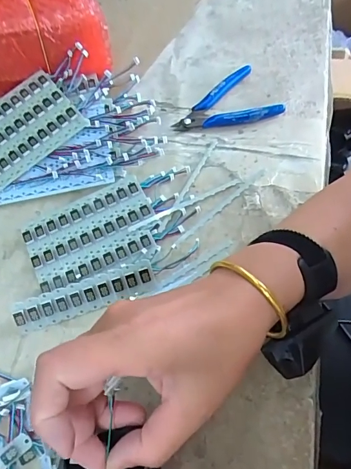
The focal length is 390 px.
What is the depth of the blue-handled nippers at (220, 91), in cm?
44.1
